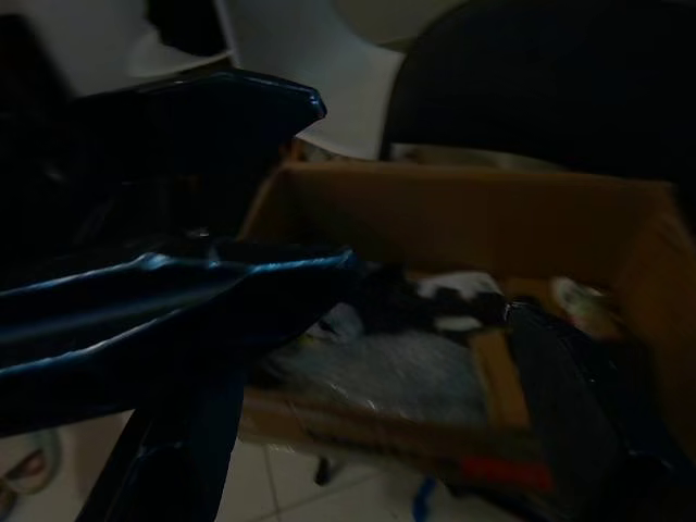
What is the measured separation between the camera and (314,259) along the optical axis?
0.234 feet

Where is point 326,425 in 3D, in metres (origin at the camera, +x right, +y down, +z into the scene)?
(-0.020, 0.152, 0.386)

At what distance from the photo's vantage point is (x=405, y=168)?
0.516 m

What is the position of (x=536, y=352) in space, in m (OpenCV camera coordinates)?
(0.039, 0.021, 0.092)

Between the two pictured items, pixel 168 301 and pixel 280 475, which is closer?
pixel 168 301

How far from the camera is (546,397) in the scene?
0.086 metres

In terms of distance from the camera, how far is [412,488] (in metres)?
0.793

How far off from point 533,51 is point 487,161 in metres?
0.126

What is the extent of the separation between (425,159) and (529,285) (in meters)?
0.210

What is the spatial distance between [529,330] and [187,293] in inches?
2.90

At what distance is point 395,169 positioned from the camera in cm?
51.7

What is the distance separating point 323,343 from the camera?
50.7 centimetres

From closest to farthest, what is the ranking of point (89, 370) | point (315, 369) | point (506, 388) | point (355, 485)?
point (89, 370)
point (506, 388)
point (315, 369)
point (355, 485)

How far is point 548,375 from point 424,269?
513 millimetres

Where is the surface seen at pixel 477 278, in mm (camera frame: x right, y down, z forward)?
(165, 34, 567)

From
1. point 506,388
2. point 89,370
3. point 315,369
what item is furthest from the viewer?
point 315,369

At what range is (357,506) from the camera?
782 millimetres

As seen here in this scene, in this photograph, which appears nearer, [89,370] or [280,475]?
[89,370]

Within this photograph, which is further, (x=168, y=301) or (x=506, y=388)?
(x=506, y=388)

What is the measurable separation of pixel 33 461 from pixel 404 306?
0.726 meters

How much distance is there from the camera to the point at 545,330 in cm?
9.1

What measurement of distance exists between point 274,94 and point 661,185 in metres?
0.480

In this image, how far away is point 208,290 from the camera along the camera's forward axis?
0.065m
